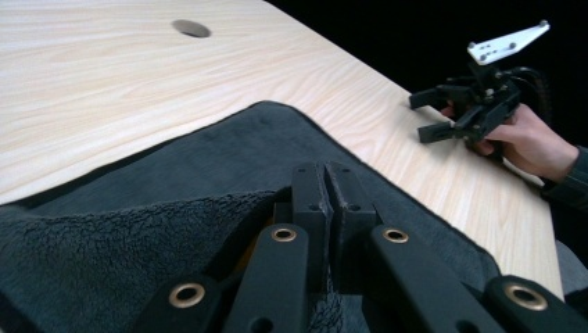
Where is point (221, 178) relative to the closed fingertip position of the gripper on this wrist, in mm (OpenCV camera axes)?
(-68, 2, 126)

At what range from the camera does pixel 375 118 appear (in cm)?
40.8

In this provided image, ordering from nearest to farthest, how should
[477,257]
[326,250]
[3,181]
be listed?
[326,250] → [3,181] → [477,257]

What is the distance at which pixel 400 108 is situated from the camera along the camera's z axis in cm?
46.0

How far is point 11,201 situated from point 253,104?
0.674ft

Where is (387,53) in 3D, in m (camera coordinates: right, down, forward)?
(0.243, -0.295, 0.780)

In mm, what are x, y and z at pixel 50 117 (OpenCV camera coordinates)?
(-182, -37, 223)

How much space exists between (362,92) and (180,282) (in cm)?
43.6

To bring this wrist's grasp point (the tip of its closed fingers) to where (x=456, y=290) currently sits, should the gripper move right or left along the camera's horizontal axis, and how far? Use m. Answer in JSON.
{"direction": "right", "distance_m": 0.020}

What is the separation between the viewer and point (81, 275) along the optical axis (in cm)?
13.7

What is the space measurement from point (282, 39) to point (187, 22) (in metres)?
0.147

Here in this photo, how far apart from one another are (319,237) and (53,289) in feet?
0.433

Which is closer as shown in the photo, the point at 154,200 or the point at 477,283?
the point at 154,200

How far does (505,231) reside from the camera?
12.98 inches

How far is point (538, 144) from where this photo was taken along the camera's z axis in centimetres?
38.4

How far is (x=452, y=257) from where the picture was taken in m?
0.269

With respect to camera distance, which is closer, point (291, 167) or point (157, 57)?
point (291, 167)

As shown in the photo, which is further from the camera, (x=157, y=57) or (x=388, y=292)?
(x=157, y=57)

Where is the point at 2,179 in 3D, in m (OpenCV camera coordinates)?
(-0.175, 0.008, 0.179)

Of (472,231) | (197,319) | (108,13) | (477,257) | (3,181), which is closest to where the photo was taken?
(197,319)

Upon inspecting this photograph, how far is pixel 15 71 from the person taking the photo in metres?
0.242

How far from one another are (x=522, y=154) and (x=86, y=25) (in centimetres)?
55.5

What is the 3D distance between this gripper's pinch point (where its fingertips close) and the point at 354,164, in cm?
20.7

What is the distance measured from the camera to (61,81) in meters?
0.252

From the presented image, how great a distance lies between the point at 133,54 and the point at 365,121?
0.279 meters

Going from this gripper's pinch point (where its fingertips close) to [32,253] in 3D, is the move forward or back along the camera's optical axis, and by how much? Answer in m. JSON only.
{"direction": "forward", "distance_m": 0.021}

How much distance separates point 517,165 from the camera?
0.426m
